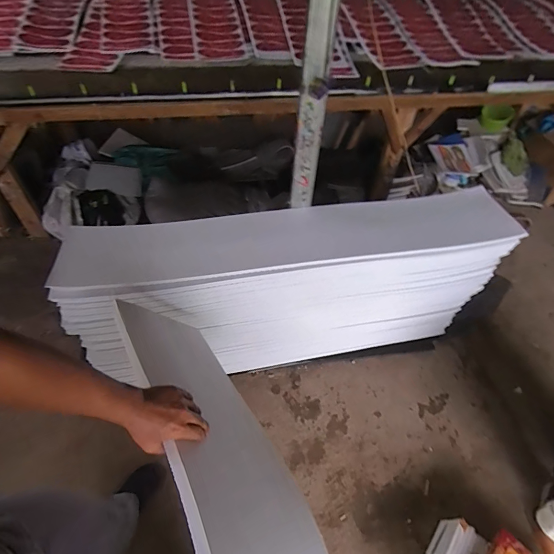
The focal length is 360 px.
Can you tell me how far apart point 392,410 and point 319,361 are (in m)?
0.355

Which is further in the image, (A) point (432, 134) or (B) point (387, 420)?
(A) point (432, 134)

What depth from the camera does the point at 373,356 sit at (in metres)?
1.603

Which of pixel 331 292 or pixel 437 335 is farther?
pixel 437 335

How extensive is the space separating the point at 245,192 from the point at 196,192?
27.9 centimetres

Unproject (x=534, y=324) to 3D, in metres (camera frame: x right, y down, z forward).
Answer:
(1.268, 0.234, 1.766)

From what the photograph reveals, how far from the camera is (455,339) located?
165.2 centimetres

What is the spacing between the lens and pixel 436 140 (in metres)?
2.390

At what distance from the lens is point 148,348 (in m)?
0.931

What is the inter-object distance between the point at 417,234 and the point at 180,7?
1732 millimetres

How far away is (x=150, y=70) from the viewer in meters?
1.674

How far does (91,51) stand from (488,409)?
7.725 feet

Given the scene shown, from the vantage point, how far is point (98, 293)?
1001 millimetres

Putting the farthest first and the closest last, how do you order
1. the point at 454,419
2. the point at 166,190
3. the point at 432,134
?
the point at 432,134 > the point at 166,190 > the point at 454,419

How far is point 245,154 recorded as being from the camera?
2.307 meters

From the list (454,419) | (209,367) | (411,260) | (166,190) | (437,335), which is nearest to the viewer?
(209,367)

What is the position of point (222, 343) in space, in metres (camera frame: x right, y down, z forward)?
(-0.204, 0.248, 1.333)

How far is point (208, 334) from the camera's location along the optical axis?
1.259 m

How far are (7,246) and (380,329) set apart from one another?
73.77 inches

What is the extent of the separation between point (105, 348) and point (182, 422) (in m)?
0.711

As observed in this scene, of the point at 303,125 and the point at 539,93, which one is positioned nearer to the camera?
the point at 303,125

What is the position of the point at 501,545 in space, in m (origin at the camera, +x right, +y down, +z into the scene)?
(0.667, 0.798, 1.065)

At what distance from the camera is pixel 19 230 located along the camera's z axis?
5.968 ft
